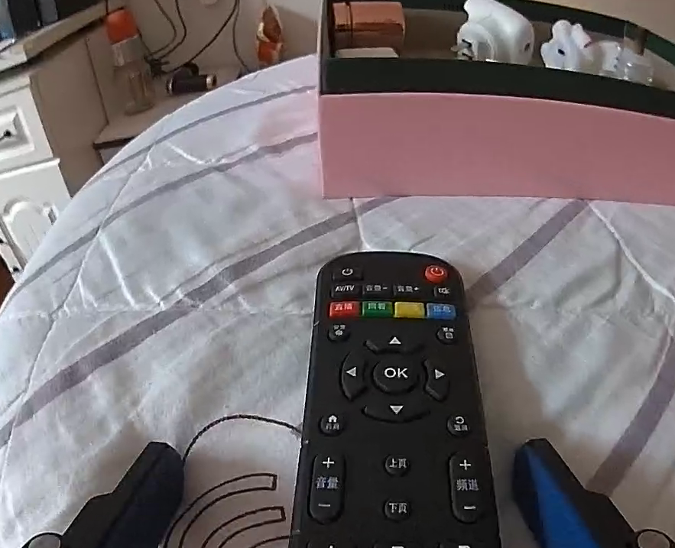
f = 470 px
point (546,99) distance from viewpoint	6.4in
point (222,224) vs point (329,284) depth delta	1.5in
point (206,259) vs the remote at (394,522) depth delta	3.0in
